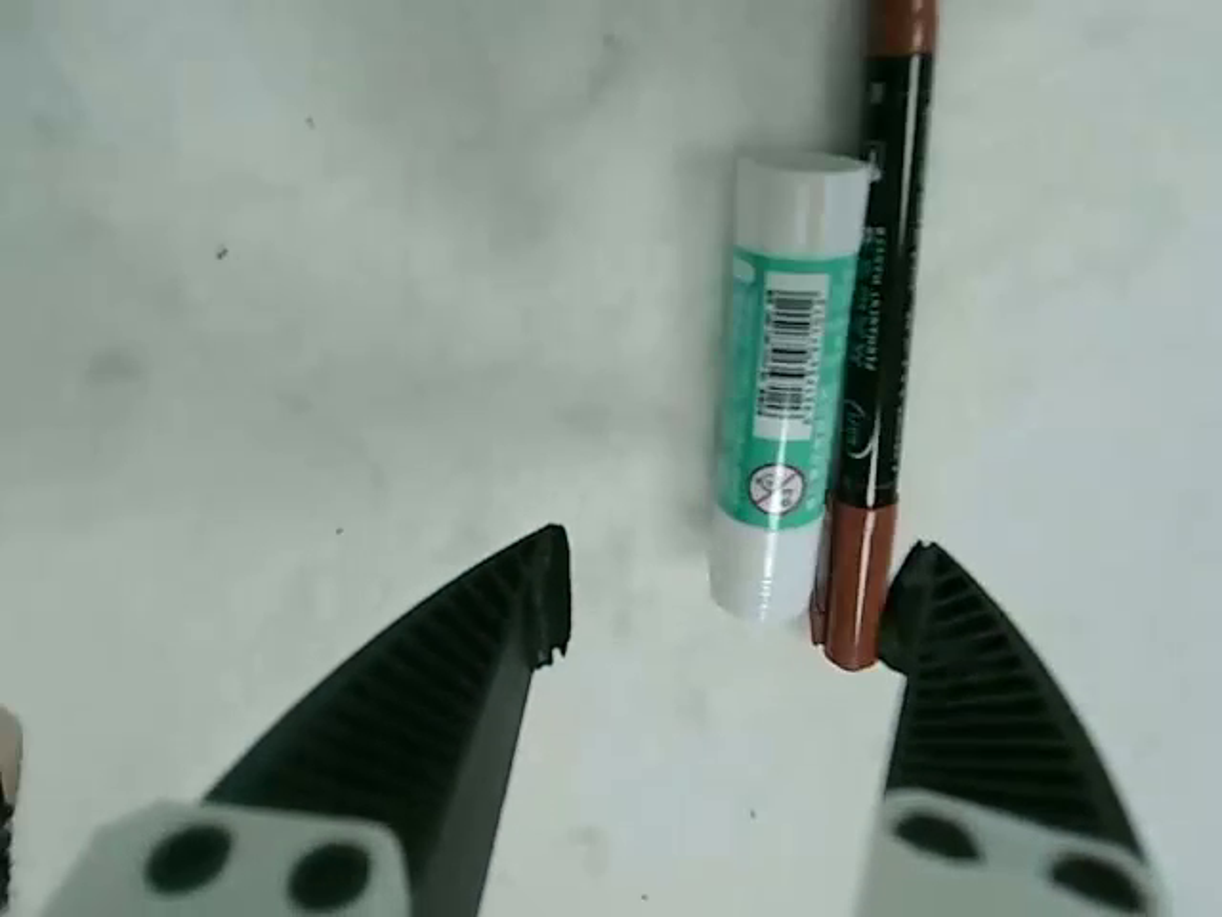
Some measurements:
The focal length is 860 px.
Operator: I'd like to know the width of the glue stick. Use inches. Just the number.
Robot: 0.9
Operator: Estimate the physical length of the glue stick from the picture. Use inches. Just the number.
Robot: 3.6
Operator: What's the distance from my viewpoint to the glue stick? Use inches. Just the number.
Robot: 6.3
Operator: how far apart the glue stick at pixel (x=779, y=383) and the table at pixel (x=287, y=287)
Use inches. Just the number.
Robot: 3.8
